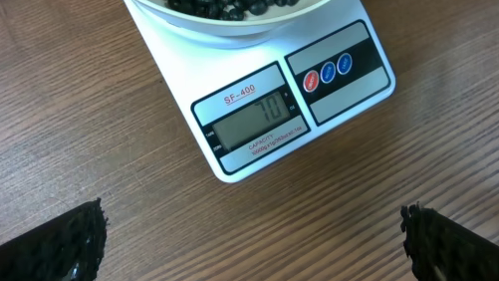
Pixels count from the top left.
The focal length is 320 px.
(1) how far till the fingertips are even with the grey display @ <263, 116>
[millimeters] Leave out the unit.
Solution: 128
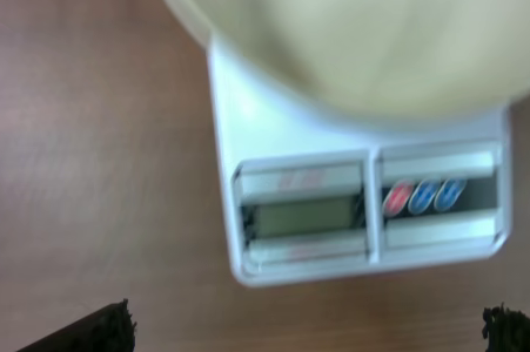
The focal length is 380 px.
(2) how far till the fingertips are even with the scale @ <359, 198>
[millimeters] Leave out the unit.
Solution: 108
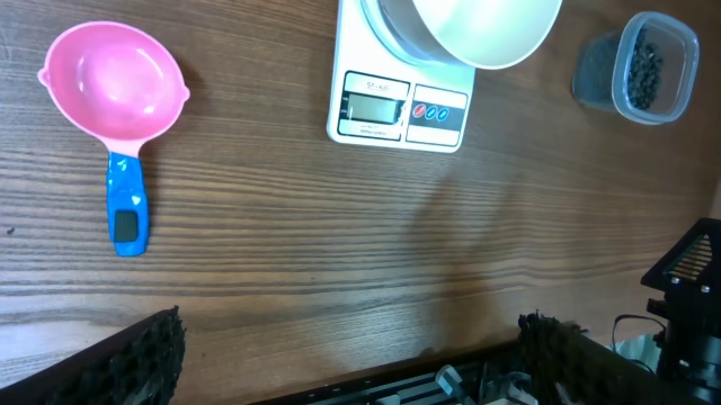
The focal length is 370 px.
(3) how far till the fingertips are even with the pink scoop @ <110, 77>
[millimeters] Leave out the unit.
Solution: 185
